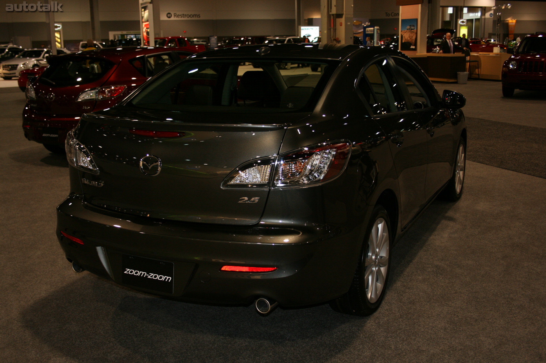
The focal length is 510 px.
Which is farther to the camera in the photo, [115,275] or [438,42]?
[438,42]

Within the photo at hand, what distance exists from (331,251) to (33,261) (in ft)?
8.60

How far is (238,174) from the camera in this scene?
231 cm

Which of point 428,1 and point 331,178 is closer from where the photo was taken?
point 331,178

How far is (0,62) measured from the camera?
26.5m

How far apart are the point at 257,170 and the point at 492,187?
14.3 feet

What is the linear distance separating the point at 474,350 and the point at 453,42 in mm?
20628

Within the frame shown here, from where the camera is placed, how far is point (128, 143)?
2520mm

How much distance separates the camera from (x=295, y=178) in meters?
2.30

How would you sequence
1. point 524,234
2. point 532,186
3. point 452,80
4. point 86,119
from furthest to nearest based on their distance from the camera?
1. point 452,80
2. point 532,186
3. point 524,234
4. point 86,119

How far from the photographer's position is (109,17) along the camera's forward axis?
5434 cm

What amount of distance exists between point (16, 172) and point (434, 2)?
1163 inches

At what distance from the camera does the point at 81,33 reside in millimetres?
54750

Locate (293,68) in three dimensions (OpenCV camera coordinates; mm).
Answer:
(164, -924, 4141)

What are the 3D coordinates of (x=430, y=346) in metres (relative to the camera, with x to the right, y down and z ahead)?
(0.84, 0.88, 2.70)

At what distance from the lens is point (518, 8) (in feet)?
212

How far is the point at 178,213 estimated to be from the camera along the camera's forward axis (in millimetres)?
2424

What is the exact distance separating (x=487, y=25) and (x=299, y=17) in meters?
21.6

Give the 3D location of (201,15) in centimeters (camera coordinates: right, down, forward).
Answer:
(-775, -1797, 5506)

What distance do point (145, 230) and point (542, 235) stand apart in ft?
11.4

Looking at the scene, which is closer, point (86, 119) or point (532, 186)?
point (86, 119)

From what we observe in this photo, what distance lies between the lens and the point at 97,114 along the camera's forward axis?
2.83 meters

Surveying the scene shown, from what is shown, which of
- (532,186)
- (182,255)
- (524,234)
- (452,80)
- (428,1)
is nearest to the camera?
(182,255)
